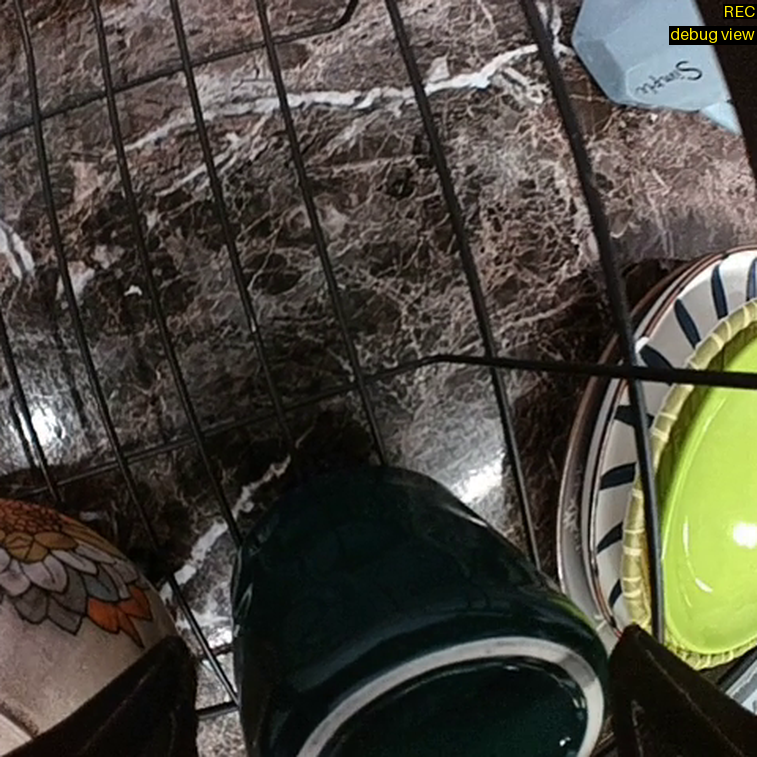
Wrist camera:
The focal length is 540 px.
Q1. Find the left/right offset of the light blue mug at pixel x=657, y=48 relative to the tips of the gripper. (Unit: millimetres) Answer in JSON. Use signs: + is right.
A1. {"right_mm": 93}

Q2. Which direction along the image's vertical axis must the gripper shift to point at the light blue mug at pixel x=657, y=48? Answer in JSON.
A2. {"estimate": "up"}

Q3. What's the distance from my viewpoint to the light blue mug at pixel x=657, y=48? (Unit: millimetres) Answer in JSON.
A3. {"estimate_mm": 154}

